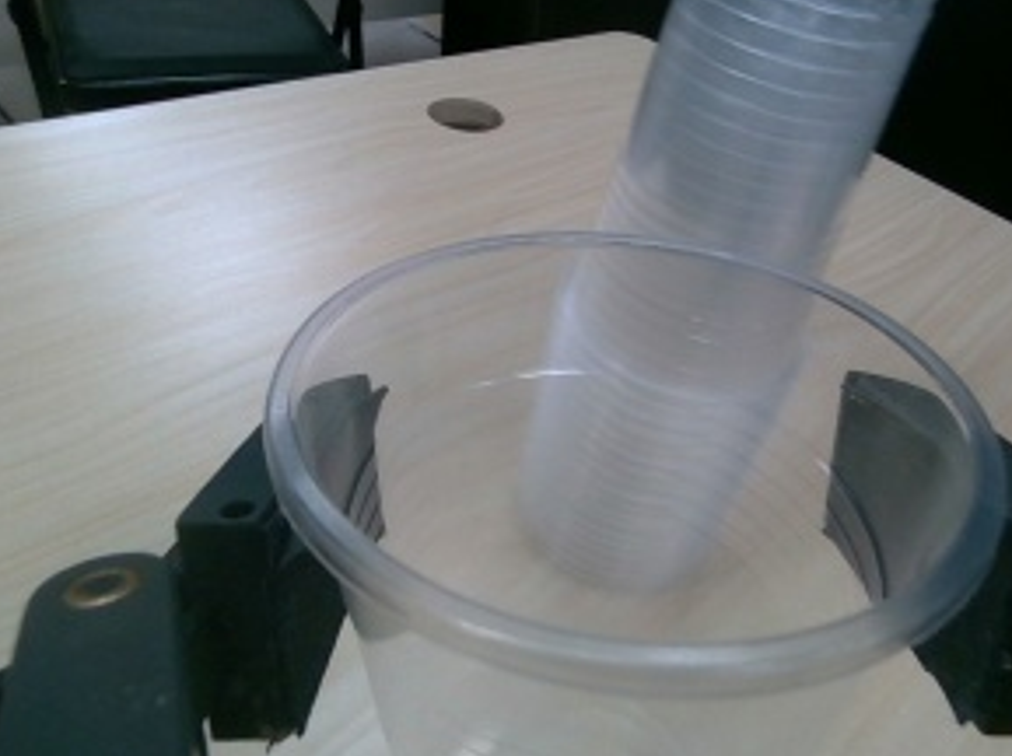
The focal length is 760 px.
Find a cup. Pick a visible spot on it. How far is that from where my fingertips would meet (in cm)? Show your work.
Where the fingertips would meet: at (597, 428), depth ≈ 11.4 cm
Cup: at (572, 684), depth ≈ 5.8 cm
Ahead = object depth - fingertip depth = 5.8 - 11.4 = -5.6 cm
Right of the fingertips ≈ -0.7 cm
Down from the fingertips ≈ 1.6 cm
Total distance = √(ahead² + right² + down²) = √((-5.6)² + (-0.7)² + 1.6²) = 5.9 cm
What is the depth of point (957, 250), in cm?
46.6
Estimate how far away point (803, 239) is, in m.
0.17
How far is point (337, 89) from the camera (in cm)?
49.1
